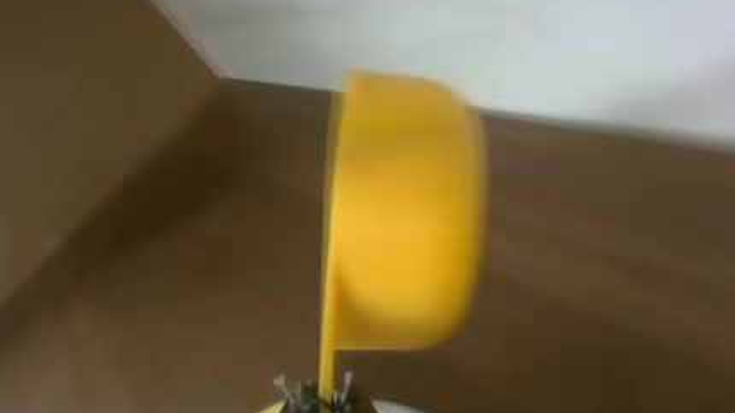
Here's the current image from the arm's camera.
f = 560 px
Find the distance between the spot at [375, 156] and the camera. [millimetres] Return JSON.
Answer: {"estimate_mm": 103}
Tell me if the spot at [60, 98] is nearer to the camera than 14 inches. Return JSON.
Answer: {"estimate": false}
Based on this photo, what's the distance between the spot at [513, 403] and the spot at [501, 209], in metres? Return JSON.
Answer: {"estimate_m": 0.161}
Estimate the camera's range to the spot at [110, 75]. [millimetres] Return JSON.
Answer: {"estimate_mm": 889}
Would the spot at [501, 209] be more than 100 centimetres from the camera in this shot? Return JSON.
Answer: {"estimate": false}
